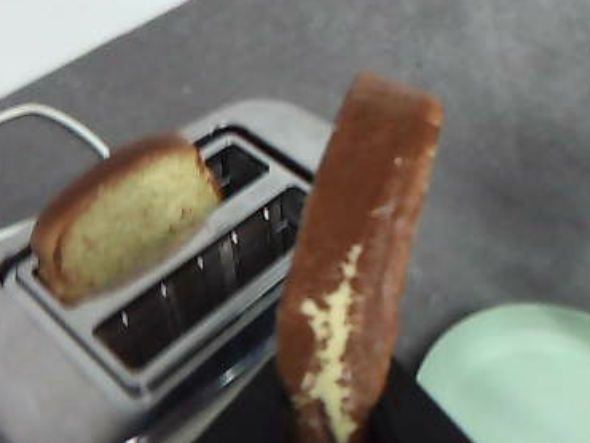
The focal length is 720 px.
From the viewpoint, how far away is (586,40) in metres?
0.83

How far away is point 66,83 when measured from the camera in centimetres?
78.7

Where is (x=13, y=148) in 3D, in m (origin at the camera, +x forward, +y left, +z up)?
(0.715, 0.271, 0.071)

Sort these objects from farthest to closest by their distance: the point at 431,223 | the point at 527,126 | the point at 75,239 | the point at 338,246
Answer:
the point at 527,126, the point at 431,223, the point at 75,239, the point at 338,246

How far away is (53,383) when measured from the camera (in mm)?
344

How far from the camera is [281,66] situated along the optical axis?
802 mm

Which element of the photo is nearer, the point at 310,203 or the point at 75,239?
the point at 310,203

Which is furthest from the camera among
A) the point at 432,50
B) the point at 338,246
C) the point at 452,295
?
the point at 432,50

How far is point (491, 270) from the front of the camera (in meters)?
0.61

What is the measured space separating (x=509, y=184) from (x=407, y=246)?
61.2 centimetres

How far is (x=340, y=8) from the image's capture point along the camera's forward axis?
878 millimetres

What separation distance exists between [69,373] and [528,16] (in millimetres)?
722

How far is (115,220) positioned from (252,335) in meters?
0.10

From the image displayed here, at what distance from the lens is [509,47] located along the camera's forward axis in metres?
0.82

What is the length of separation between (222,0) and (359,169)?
0.84 meters

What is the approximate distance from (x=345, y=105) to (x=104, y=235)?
29.8cm

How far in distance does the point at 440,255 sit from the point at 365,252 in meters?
0.55

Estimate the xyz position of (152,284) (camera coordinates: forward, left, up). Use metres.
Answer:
(0.385, 0.074, -0.033)

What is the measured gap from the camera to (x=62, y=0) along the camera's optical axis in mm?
765

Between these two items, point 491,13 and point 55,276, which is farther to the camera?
point 491,13

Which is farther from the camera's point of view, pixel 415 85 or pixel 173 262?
pixel 415 85

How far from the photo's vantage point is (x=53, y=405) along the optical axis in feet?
1.11

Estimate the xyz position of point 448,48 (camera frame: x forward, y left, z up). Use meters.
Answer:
(0.822, -0.178, 0.201)
